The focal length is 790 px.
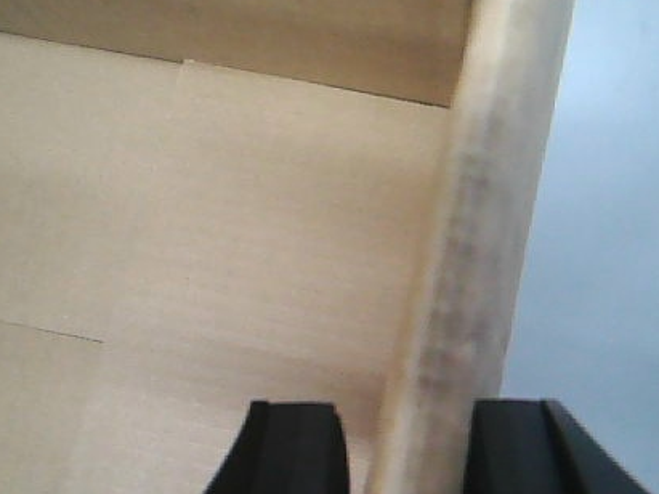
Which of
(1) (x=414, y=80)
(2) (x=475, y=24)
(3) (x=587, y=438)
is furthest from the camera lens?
(1) (x=414, y=80)

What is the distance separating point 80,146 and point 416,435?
0.28 metres

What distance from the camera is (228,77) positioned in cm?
33.9

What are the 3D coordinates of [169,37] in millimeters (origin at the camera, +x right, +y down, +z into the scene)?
(-62, -82, 314)

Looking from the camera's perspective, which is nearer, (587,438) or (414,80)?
(587,438)

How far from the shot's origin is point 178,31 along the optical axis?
0.31 metres

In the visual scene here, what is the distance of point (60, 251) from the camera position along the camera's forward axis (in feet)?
1.12

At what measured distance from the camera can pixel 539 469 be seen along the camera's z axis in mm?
96

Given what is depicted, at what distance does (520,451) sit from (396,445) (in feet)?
0.05

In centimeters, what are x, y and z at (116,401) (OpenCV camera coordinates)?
(-8.4, 6.1, 32.0)

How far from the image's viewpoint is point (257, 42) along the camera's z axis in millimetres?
302

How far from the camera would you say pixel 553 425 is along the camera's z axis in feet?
0.33

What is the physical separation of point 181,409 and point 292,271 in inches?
2.70

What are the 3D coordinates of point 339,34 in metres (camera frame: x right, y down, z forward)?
(0.004, -0.078, 0.290)

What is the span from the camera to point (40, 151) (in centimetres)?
35.2

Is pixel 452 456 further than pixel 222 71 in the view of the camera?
No

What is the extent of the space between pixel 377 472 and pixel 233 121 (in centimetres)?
25.9

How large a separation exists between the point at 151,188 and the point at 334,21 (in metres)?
0.11

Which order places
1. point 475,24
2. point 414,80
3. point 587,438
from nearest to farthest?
point 587,438
point 475,24
point 414,80

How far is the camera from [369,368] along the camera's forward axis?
309 mm

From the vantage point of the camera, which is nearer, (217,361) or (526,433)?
(526,433)

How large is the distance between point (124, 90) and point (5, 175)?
0.204 ft

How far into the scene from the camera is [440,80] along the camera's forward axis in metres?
0.31
